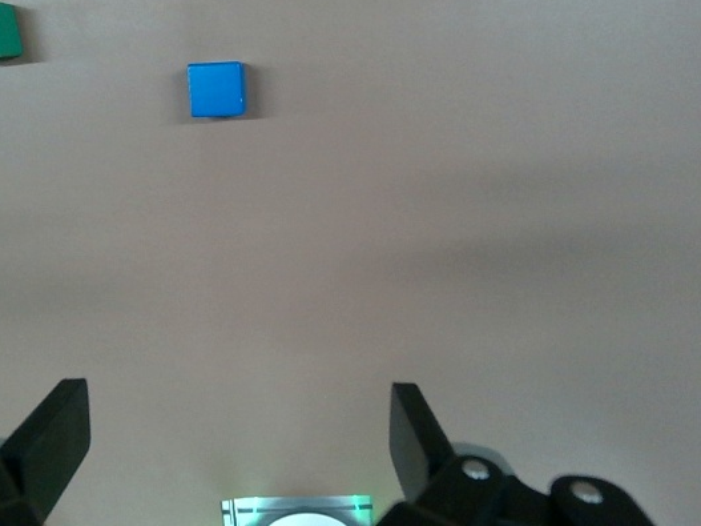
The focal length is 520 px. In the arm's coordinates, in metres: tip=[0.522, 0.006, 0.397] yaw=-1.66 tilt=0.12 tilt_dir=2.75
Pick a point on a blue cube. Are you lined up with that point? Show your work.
Blue cube: pixel (217, 83)
Spot straight below the gripper: (278, 176)
Gap right in the image ~ -0.055 m
Gap up in the image ~ 0.098 m
Image right, in the arm's axes = (cos(yaw), sin(yaw)) = (cos(-1.66), sin(-1.66)) = (-0.089, -0.996)
Image up, in the arm's axes = (-sin(yaw), cos(yaw)) = (0.996, -0.089)
Move = gap right * image right + gap up * image up = -0.055 * (-0.089, -0.996) + 0.098 * (0.996, -0.089) = (0.103, 0.046) m
New position = tip + move = (0.522, 0.006) + (0.103, 0.046) = (0.625, 0.052) m
Length of the move = sqrt(0.103**2 + 0.046**2) = 0.113 m
Lined up (within 0.02 m)? 0.113 >= 0.02, so no
